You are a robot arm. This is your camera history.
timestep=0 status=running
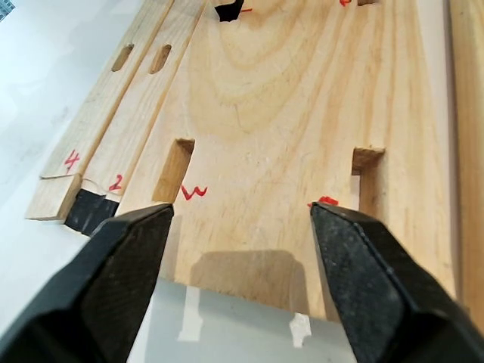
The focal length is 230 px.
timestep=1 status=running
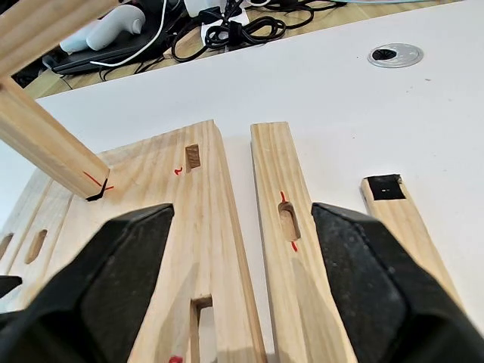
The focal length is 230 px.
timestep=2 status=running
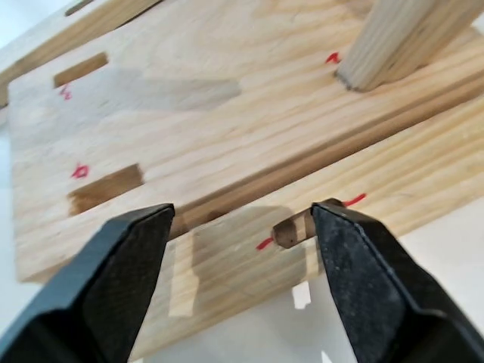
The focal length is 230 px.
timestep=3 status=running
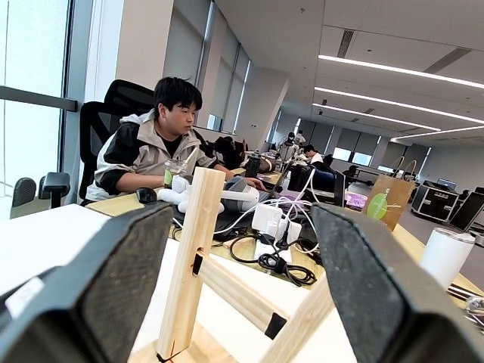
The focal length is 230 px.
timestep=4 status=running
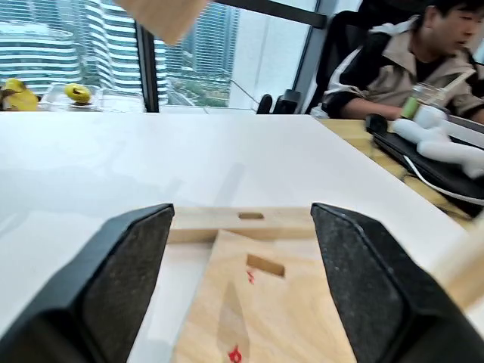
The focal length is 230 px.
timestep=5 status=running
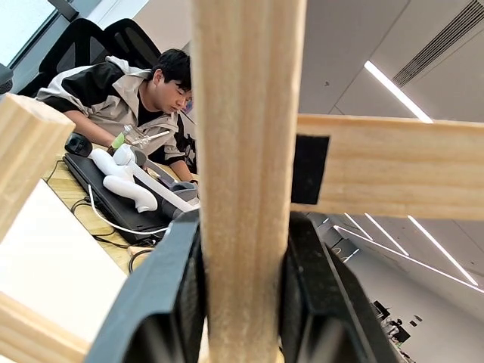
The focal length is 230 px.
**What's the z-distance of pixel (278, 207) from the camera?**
around 0.063 m

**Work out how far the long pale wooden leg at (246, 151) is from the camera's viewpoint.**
around 0.061 m

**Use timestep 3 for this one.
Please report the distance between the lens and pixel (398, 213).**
around 1.153 m

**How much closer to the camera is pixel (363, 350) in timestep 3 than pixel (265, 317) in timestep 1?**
0.072 m

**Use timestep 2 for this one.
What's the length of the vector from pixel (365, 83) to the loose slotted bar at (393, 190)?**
around 0.051 m

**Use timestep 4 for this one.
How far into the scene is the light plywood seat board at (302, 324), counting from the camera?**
around 0.172 m

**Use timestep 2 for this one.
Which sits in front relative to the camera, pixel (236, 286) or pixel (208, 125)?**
pixel (236, 286)

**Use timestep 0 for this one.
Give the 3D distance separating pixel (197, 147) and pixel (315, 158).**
around 0.062 m

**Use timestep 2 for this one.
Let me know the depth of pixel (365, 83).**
around 0.108 m

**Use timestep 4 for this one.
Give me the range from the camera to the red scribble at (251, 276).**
around 0.198 m

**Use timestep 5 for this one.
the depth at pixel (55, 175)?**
around 0.475 m

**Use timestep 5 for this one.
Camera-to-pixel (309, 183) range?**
around 0.077 m

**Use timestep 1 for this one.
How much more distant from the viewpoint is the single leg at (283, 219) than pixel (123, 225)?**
around 0.085 m

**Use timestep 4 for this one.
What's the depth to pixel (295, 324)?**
around 0.172 m

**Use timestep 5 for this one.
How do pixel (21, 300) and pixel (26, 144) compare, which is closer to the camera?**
pixel (26, 144)

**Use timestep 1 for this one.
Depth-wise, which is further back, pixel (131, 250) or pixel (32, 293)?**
pixel (32, 293)

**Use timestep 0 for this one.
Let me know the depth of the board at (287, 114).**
around 0.118 m

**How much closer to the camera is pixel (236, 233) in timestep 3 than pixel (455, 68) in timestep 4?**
0.198 m

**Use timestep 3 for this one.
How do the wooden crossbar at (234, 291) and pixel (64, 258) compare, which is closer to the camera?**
the wooden crossbar at (234, 291)

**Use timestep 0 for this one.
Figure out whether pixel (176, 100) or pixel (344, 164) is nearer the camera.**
pixel (344, 164)

